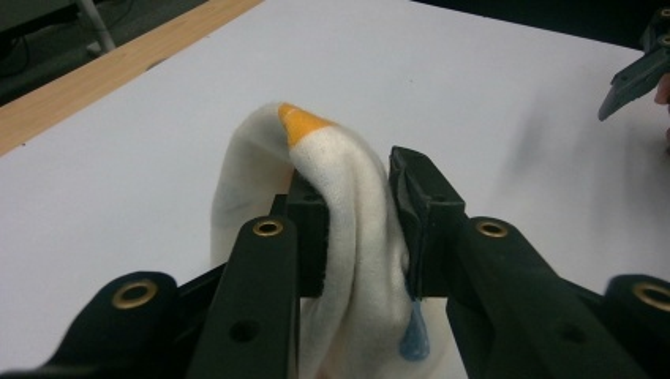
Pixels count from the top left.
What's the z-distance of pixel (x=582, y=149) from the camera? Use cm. Roughly 27.0 cm from the viewpoint.
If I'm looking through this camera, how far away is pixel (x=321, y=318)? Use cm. Looks like 8.8 cm.
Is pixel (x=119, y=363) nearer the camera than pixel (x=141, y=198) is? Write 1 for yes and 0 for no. 1
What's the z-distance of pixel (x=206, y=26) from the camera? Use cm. About 42.7 cm from the camera.
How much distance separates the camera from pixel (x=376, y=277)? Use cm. About 8.7 cm from the camera.
